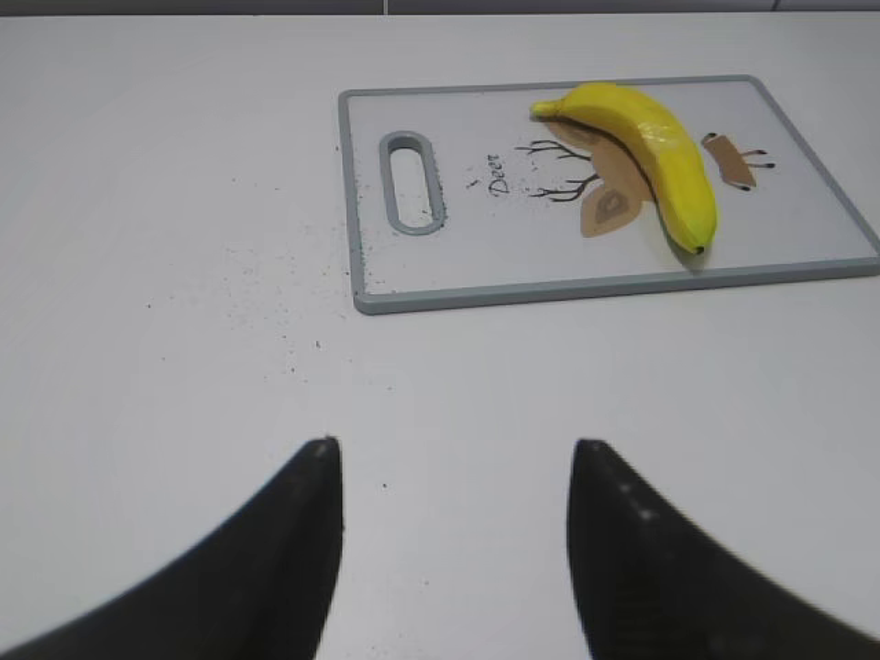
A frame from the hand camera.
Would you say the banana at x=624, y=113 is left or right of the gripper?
right
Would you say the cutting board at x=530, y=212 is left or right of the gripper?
right
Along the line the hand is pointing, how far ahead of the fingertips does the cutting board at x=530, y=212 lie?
about 365 mm
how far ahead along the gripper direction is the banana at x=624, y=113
about 405 mm
